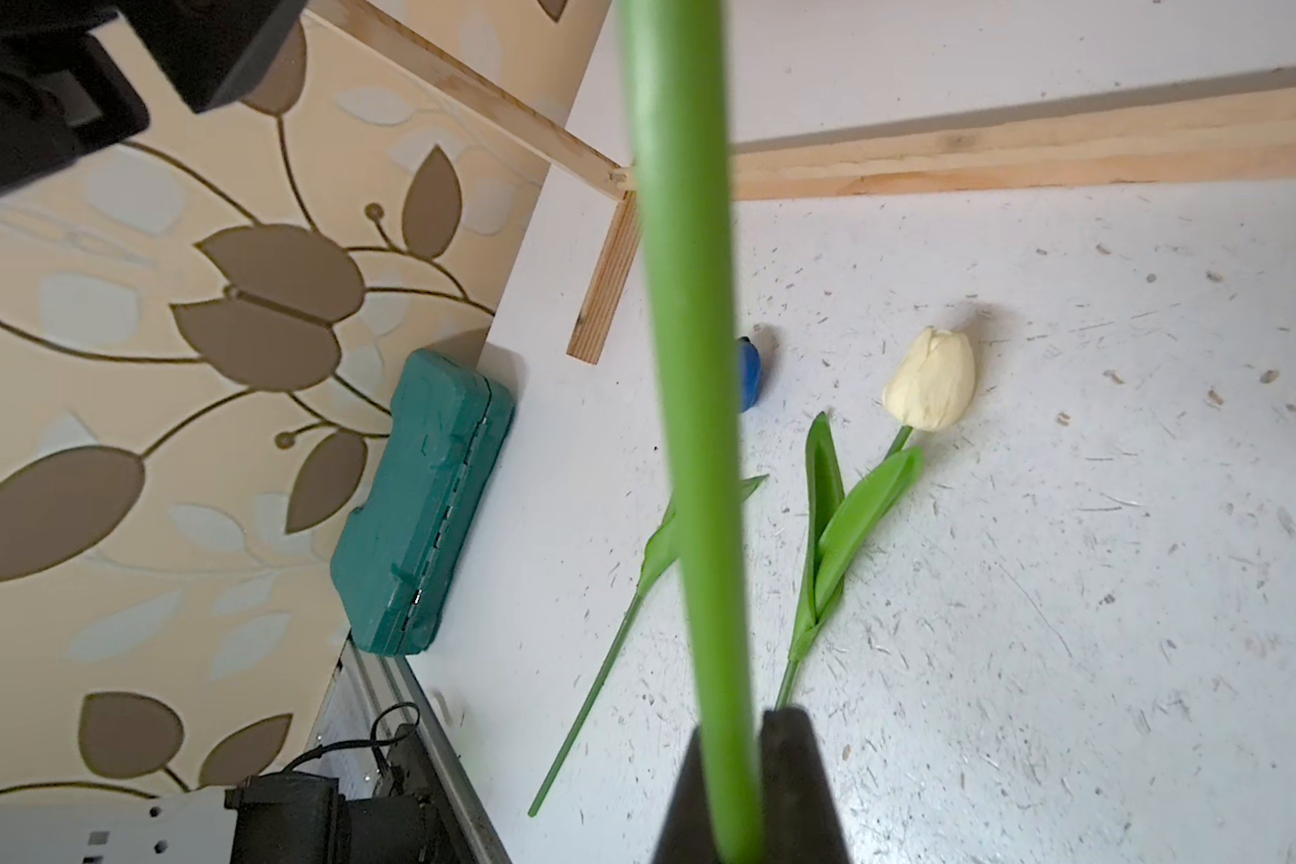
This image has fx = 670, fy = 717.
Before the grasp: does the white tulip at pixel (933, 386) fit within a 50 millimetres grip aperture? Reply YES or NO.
YES.
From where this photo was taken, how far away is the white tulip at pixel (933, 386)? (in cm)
28.4 centimetres.
